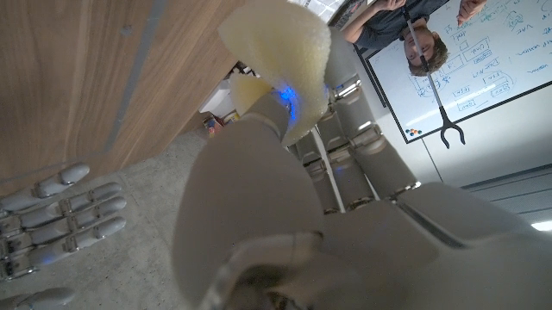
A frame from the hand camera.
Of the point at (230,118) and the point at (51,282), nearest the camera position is the point at (51,282).
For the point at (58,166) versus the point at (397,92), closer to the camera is the point at (58,166).
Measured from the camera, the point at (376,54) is 161 cm away.
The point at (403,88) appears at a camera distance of 160 cm.
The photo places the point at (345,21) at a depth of 87 cm.
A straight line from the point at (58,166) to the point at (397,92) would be 203 cm long.
